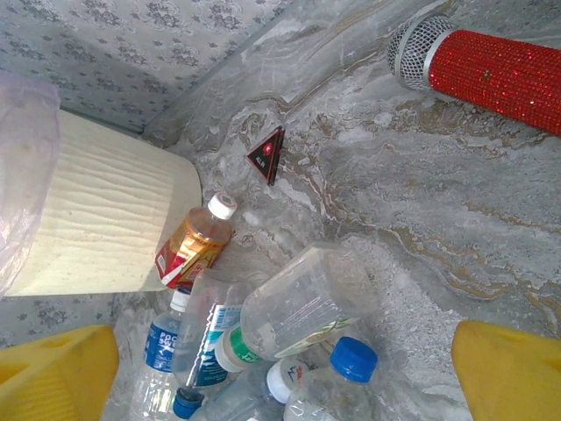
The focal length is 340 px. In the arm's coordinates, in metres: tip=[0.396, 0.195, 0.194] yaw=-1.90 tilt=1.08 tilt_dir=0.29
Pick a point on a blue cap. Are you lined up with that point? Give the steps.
Blue cap: at (353, 359)
Spot straight below the gripper: (499, 335)
Offset right in the picture ≈ -0.080 m
Offset up in the picture ≈ -0.013 m
Picture right, in the arm's axes = (cos(yaw), sin(yaw)) = (cos(-1.90), sin(-1.90)) = (-0.323, -0.946)
Picture up, in the arm's axes = (-sin(yaw), cos(yaw)) = (0.946, -0.323)
Move = offset right × picture right + offset up × picture up = -0.080 × (-0.323, -0.946) + (-0.013) × (0.946, -0.323) = (0.014, 0.080) m
Target = tip + move = (0.396, 0.195) + (0.014, 0.080) = (0.410, 0.275) m
Distance to move = √(0.014² + 0.080²) = 0.081 m
Lined up (within 0.02 m)? 0.081 ≥ 0.02, so no
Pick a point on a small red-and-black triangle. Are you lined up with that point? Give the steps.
Small red-and-black triangle: at (264, 157)
Spot straight below the gripper: (499, 335)
Offset right in the picture ≈ -0.195 m
Offset up in the picture ≈ 0.197 m
Picture right, in the arm's axes = (cos(yaw), sin(yaw)) = (cos(-1.90), sin(-1.90)) = (-0.323, -0.946)
Picture up, in the arm's axes = (-sin(yaw), cos(yaw)) = (0.946, -0.323)
Move = offset right × picture right + offset up × picture up = -0.195 × (-0.323, -0.946) + 0.197 × (0.946, -0.323) = (0.249, 0.121) m
Target = tip + move = (0.396, 0.195) + (0.249, 0.121) = (0.645, 0.316) m
Distance to move = √(0.249² + 0.121²) = 0.277 m
Lined up (within 0.02 m)? 0.277 ≥ 0.02, so no
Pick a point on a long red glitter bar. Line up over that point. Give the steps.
Long red glitter bar: at (507, 76)
Spot straight below the gripper: (499, 335)
Offset right in the picture ≈ 0.048 m
Offset up in the picture ≈ 0.135 m
Picture right, in the arm's axes = (cos(yaw), sin(yaw)) = (cos(-1.90), sin(-1.90)) = (-0.323, -0.946)
Picture up, in the arm's axes = (-sin(yaw), cos(yaw)) = (0.946, -0.323)
Move = offset right × picture right + offset up × picture up = 0.048 × (-0.323, -0.946) + 0.135 × (0.946, -0.323) = (0.112, -0.089) m
Target = tip + move = (0.396, 0.195) + (0.112, -0.089) = (0.508, 0.106) m
Distance to move = √(0.112² + (-0.089)²) = 0.143 m
Lined up before the move (within 0.02 m)? 0.143 ≥ 0.02, so no
